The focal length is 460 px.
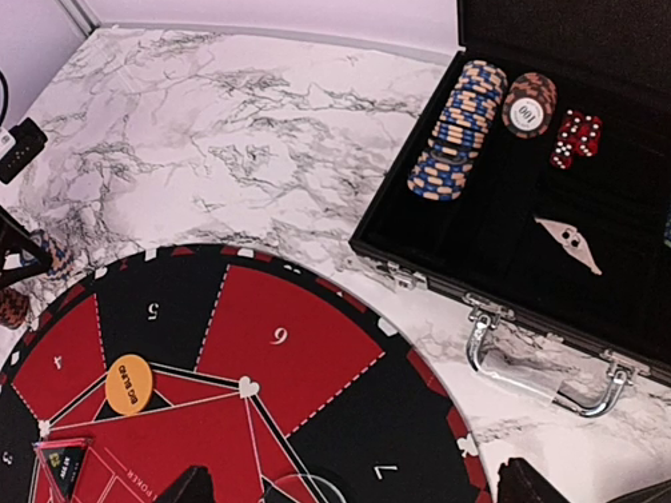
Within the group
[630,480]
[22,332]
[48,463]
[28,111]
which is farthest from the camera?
[28,111]

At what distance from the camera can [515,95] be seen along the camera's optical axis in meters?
0.33

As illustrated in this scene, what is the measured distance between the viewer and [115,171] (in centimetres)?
44.9

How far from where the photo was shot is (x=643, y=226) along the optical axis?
0.923 ft

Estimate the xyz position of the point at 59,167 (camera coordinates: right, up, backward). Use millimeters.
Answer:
(-335, 102, -484)

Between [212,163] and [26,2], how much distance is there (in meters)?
0.51

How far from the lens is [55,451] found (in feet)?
1.04

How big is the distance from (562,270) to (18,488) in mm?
492

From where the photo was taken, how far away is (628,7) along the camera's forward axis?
0.25 m

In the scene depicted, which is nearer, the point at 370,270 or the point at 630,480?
the point at 630,480

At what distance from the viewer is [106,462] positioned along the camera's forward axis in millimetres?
308

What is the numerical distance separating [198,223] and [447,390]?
0.809 ft

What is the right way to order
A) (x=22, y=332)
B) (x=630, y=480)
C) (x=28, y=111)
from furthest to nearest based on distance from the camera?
1. (x=28, y=111)
2. (x=22, y=332)
3. (x=630, y=480)

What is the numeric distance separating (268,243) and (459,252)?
14.9 centimetres

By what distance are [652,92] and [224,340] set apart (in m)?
0.39

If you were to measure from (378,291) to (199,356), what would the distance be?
0.14 meters

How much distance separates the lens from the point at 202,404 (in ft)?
1.03

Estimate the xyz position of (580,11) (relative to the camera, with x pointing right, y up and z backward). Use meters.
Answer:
(0.178, 0.177, -0.272)

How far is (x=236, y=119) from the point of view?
0.43m

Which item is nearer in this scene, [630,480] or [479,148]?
[630,480]

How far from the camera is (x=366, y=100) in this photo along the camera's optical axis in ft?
1.33

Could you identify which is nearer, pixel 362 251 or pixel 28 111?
pixel 362 251

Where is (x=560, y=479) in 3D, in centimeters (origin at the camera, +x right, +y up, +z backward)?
(13.9, -14.1, -23.8)
